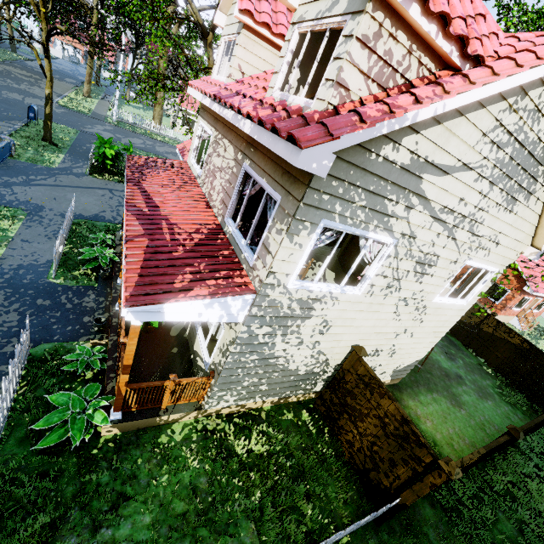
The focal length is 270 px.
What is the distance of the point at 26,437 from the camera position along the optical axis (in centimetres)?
505

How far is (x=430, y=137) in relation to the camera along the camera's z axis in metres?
4.18

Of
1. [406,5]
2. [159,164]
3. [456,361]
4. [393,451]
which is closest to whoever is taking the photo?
[406,5]

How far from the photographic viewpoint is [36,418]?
5.24m

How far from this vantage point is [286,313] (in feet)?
17.7

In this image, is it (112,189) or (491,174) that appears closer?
(491,174)

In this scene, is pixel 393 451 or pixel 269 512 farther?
pixel 393 451

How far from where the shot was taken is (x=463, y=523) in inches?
274

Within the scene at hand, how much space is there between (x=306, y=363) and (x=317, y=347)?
0.61 m

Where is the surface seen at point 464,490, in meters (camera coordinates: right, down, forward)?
(5.49, 6.25, 7.76)

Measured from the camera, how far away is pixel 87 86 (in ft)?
111

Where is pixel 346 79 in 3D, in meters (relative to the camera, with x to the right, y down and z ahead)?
(1.00, -2.59, 3.65)

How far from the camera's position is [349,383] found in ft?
23.8

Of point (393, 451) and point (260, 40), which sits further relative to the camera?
point (260, 40)

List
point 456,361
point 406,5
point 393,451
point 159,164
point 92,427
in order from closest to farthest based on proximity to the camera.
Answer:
point 406,5
point 92,427
point 393,451
point 159,164
point 456,361

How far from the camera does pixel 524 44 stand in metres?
4.36

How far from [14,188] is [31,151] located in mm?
5415

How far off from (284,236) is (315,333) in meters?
2.90

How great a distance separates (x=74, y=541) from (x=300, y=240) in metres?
5.86

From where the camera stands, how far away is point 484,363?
15375 mm

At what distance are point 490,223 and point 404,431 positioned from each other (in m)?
5.11

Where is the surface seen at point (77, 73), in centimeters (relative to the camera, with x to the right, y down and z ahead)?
(-3532, -3610, 4947)

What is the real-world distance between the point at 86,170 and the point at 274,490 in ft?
60.1
